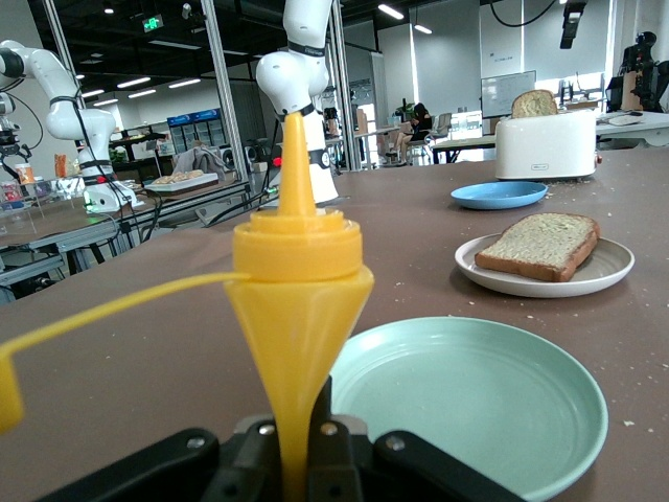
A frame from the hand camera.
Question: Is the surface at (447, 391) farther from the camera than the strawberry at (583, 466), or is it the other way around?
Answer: I don't see the strawberry anywhere in the frame.

Question: For the surface at (531, 98) and the yellow squeeze bottle at (298, 302), which is farther from the camera?
Answer: the surface at (531, 98)

Question: Tell me which of the surface at (450, 303) and the toaster sits nearer to the lens.
Answer: the surface at (450, 303)

Question: Depth reading at the mint-green plate at (469, 403)? Roughly is fine.
Answer: 12 in

Question: Compute the depth of the slice at (538, 243) in camera coordinates. Roughly is fine.
Answer: 20 in

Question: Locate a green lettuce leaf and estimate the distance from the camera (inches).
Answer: The camera can't see the green lettuce leaf from here.

